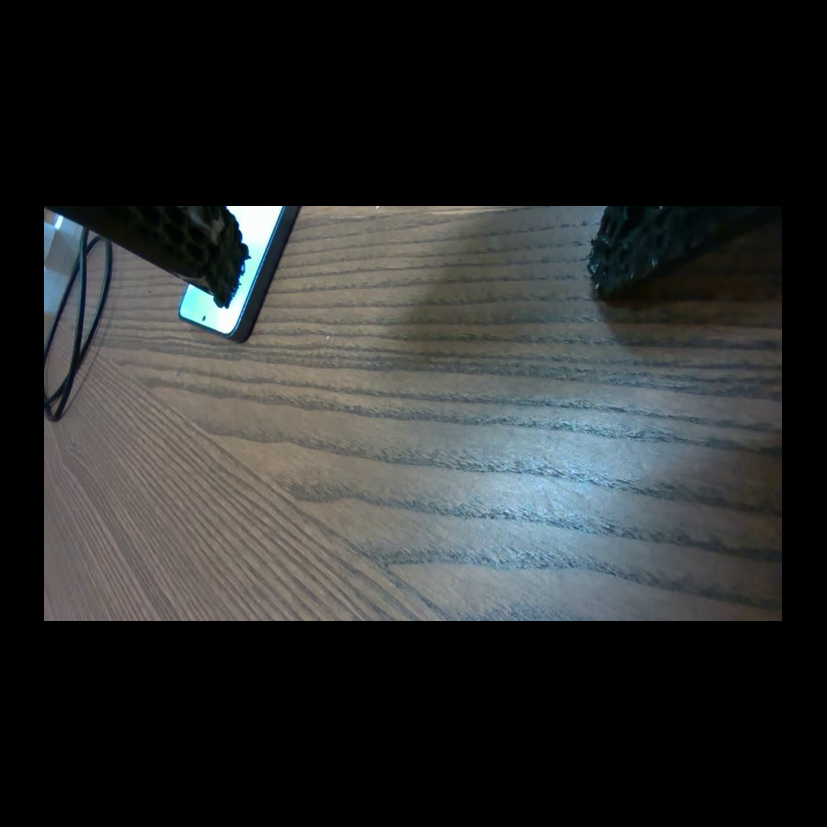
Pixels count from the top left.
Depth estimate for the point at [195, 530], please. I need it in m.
0.182 metres from the camera.
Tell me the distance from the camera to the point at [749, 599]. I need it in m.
The point at [749, 599] sits about 0.070 metres away.
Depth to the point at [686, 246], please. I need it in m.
Somewhere near 0.065 metres.
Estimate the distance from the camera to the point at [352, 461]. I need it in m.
Its depth is about 0.133 metres.
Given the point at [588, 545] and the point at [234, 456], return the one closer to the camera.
I'd say the point at [588, 545].
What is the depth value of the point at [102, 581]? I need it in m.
Looks like 0.230 metres.
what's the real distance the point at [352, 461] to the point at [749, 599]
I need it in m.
About 0.107 metres apart.
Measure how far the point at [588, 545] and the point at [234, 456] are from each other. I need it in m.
About 0.154 metres apart.
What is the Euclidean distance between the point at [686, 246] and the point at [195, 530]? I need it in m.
0.212 metres or so.
